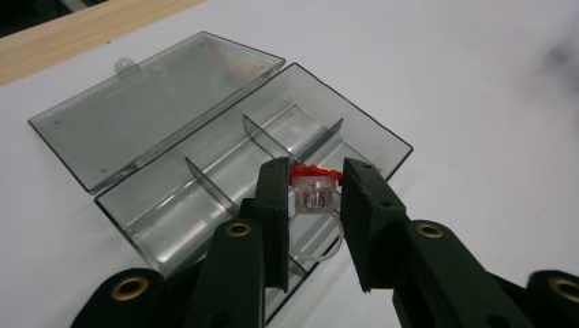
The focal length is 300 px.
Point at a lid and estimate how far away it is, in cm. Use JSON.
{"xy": [115, 126], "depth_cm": 23.0}
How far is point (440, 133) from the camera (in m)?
0.295
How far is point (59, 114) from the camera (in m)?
0.243
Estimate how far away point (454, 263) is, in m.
0.060
